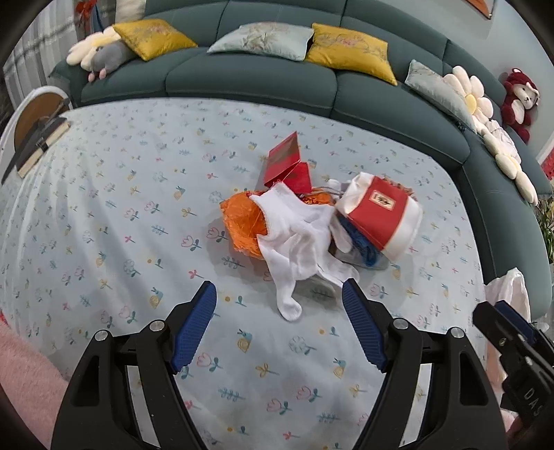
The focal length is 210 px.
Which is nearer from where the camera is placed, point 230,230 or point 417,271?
point 230,230

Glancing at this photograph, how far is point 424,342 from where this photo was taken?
6.3 cm

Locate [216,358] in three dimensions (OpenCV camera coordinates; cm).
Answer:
(-5.6, 12.3, 16.3)

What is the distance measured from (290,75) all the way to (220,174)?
0.630 m

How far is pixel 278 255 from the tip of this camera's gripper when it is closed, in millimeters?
58

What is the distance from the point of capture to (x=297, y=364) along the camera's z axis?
170 mm

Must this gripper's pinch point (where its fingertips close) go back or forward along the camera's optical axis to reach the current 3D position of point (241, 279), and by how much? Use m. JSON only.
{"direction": "forward", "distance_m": 0.079}

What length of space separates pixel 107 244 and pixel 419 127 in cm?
100.3

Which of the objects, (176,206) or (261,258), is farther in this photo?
(176,206)

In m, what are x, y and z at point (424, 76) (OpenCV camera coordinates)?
(0.719, -0.729, 0.664)

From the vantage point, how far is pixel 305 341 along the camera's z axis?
18.3 centimetres

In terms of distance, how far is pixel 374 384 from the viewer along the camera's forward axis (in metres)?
0.160

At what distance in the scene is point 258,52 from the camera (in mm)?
680

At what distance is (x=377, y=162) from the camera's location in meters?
0.339

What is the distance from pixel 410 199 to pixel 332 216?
9.6cm

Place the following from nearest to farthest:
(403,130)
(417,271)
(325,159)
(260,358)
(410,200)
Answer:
(260,358)
(410,200)
(417,271)
(325,159)
(403,130)

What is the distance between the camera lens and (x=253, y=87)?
0.665 metres

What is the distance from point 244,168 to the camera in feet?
0.950

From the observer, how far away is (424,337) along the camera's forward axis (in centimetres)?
6.5

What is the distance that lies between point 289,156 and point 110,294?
26.2 cm

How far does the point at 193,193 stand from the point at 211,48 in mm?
873

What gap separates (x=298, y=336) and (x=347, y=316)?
2.20 inches

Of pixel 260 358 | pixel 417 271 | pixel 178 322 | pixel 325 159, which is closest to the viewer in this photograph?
pixel 178 322

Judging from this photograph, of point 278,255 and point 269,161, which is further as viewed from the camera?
point 269,161

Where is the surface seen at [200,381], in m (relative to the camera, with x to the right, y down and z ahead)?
(-0.072, 0.145, 0.148)

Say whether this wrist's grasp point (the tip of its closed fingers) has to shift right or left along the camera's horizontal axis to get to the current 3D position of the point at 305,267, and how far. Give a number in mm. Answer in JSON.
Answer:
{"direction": "right", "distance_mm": 25}

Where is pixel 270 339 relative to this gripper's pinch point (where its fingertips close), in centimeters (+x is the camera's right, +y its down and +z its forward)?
(-0.7, 7.2, 5.0)
